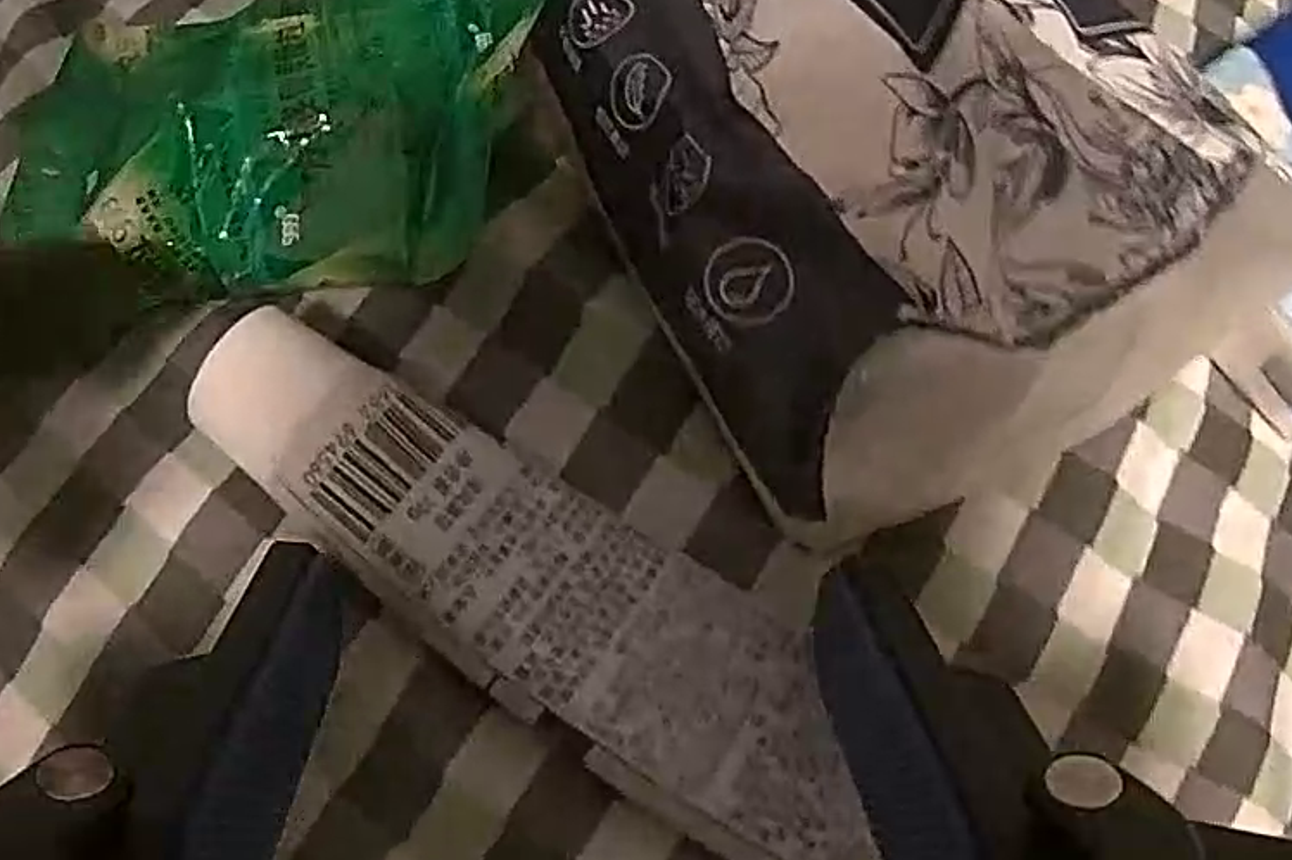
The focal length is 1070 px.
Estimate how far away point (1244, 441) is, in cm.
13.5
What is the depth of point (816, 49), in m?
0.115
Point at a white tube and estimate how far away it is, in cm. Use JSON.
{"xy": [557, 603], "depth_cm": 12.6}
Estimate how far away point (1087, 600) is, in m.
0.125
